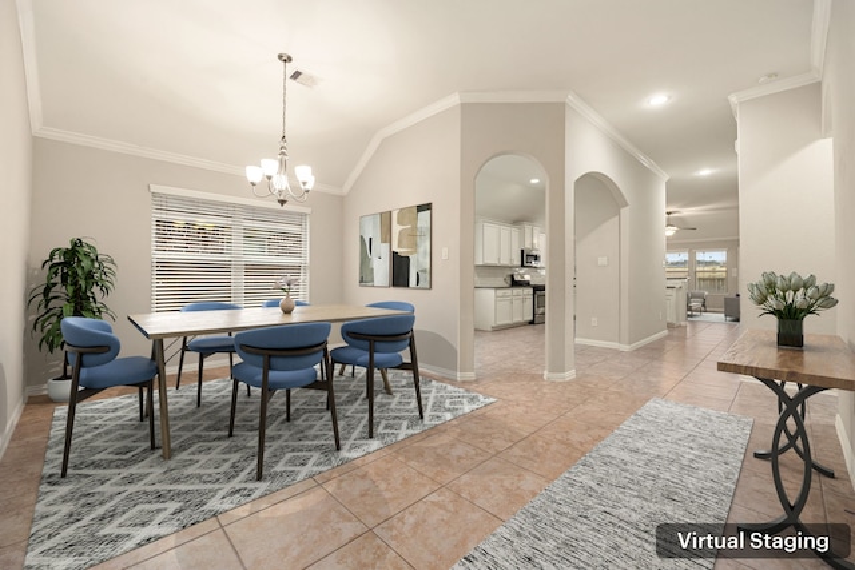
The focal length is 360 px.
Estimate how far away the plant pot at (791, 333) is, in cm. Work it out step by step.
Endpoints: (790, 319), (790, 348)
True size ≈ 14.5 cm
Size in the image = 348 − 319 = 29 px
Depth = focal length × true size ÷ size in the image = 360 × 14.5 ÷ 29 = 180.0 cm
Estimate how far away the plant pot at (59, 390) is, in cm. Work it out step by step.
Endpoints: (59, 377), (59, 402)
True size ≈ 21.4 cm
Size in the image = 402 − 377 = 25 px
Depth = focal length × true size ÷ size in the image = 360 × 21.4 ÷ 25 = 308.2 cm
